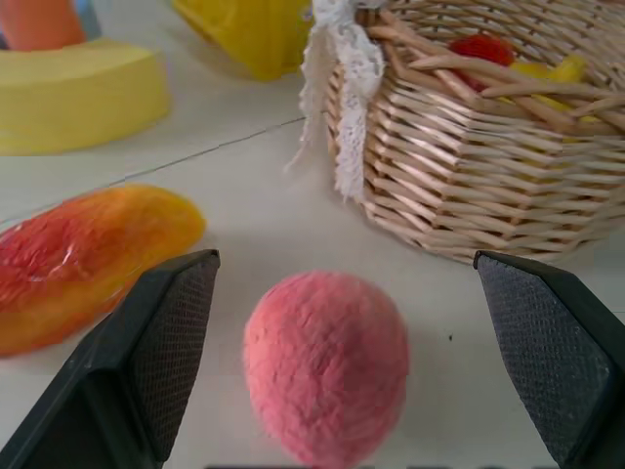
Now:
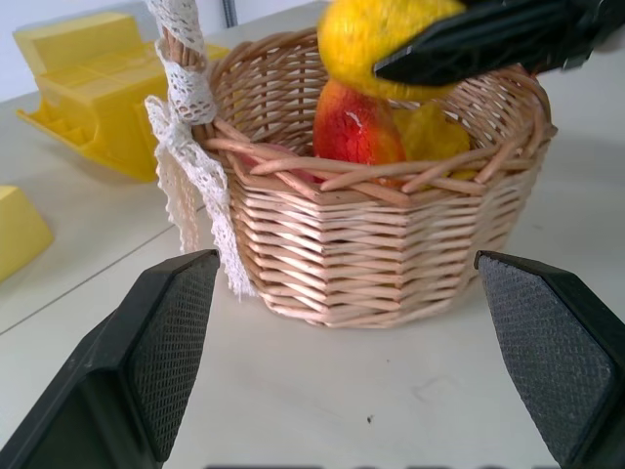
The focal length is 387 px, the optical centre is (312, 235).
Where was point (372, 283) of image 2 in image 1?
[488, 213]
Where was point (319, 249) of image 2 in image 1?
[453, 161]
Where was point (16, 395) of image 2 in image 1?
hidden
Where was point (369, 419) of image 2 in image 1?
[450, 337]
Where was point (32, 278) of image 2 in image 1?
[148, 143]
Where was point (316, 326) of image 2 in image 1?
[411, 246]
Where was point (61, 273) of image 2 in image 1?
[174, 144]
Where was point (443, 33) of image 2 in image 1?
out of view
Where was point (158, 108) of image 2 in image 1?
out of view
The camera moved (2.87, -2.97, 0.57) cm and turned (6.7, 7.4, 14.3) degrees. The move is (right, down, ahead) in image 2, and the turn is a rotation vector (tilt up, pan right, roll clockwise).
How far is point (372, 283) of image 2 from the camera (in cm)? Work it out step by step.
In image 1: (488, 213)
Lens distortion: small
Corrected for the turn = (488, 213) rotated by (-6.7, -7.4, -14.3) degrees = (426, 223)
Disparity in y = 223 - 283 = -60 px
Pixels from centre = 223 - 235 = -12 px
Depth = (focal length × move down - pixels from centre × move ahead) / disparity = (387 × (-2.97) - (-12) × 0.57) / (-60) = (-1149.39 - (-6.84)) / (-60) = -1142.55 / (-60) = 19.0 cm
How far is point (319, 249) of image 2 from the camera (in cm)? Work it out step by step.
In image 1: (453, 161)
Lens distortion: small
Corrected for the turn = (453, 161) rotated by (-6.7, -7.4, -14.3) degrees = (381, 184)
Disparity in y = 184 - 249 = -65 px
Pixels from centre = 184 - 235 = -51 px
Depth = (focal length × move down - pixels from centre × move ahead) / disparity = (387 × (-2.97) - (-51) × 0.57) / (-65) = (-1149.39 - (-29.07)) / (-65) = -1120.32 / (-65) = 17.2 cm
